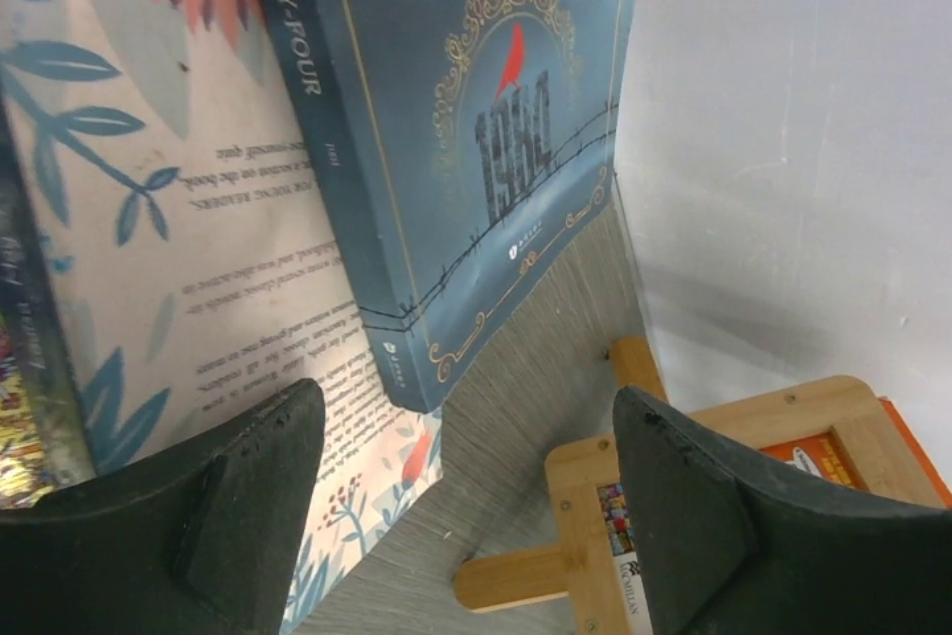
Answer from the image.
* **the dark blue paperback @ 454,93 separation from fingertips:** 8 centimetres
